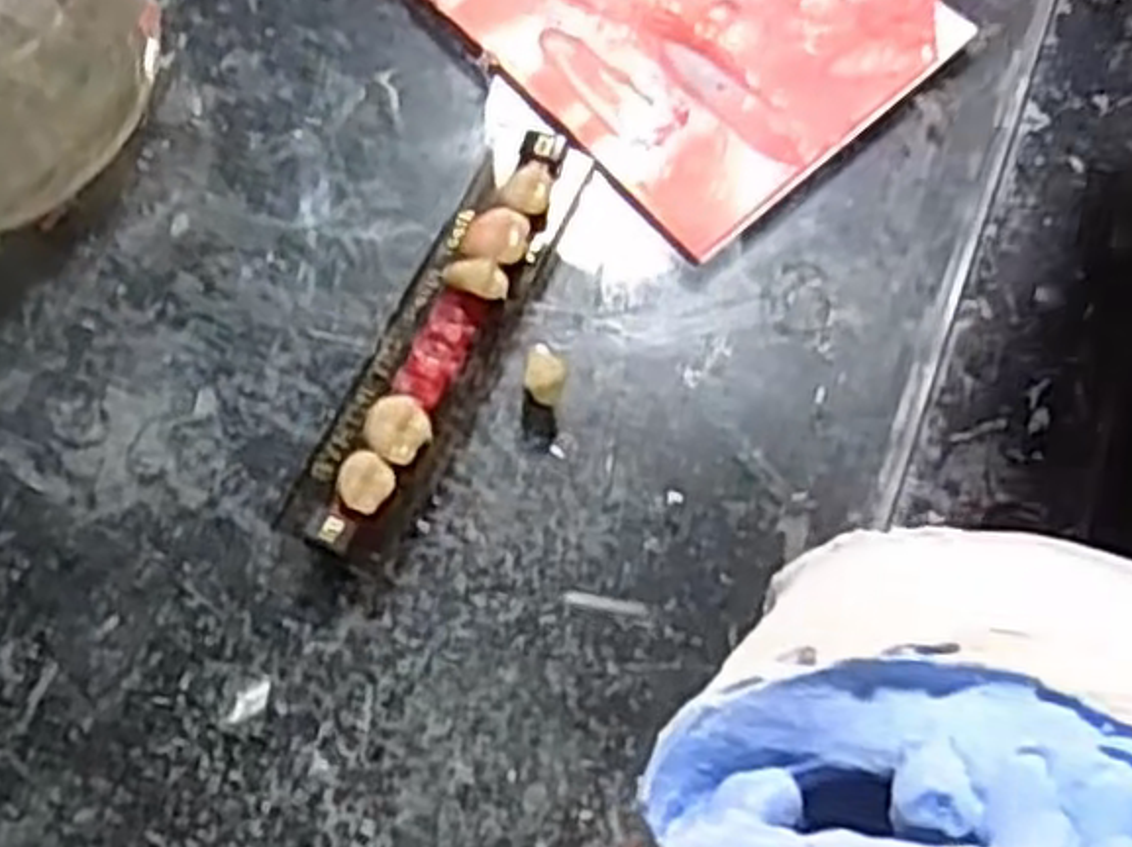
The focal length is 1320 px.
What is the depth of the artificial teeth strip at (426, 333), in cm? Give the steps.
Edge pixels: (565, 138), (326, 555)
Real size ≈ 8.3 cm
Size in the image = √((565 - 326)² + (555 - 138)²) = 481 px
Distance = focal length · real size / size in the image = 1320 · 8.3 / 481 = 22.8 cm
